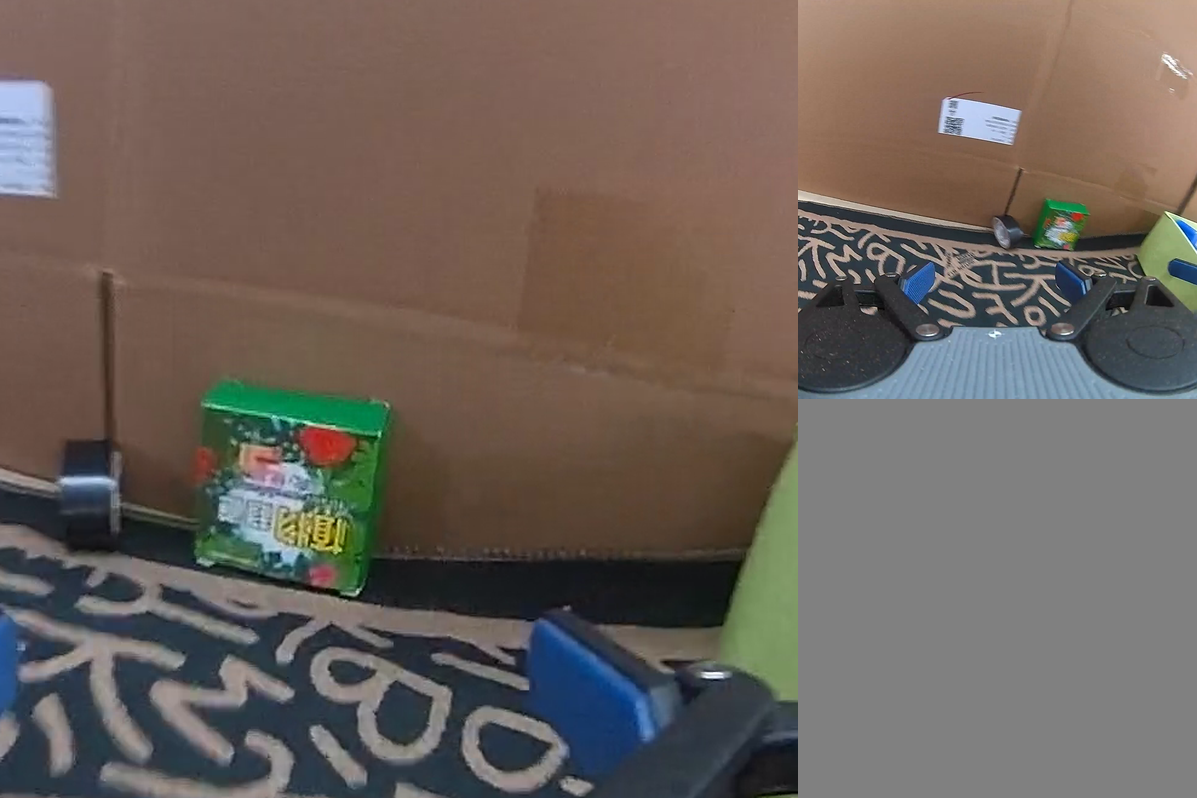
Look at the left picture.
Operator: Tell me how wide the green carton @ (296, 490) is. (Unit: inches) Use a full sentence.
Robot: The width of the green carton @ (296, 490) is 2.5 inches.
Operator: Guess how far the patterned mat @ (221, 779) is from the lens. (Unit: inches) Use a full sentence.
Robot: Looking through the camera, the patterned mat @ (221, 779) is about 9.9 inches away.
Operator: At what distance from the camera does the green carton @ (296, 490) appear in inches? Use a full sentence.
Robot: Seen from the camera, the green carton @ (296, 490) lies at a depth of 11.9 inches.
